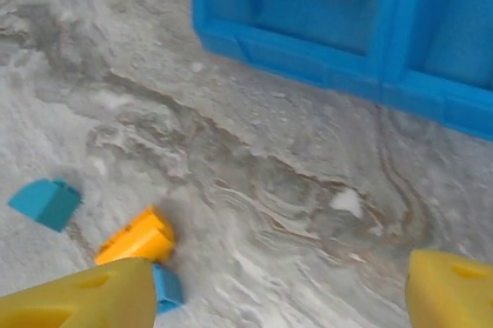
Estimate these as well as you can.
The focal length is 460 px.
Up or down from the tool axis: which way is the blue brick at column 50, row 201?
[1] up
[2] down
[2]
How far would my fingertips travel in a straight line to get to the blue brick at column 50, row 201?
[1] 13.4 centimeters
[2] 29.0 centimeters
[2]
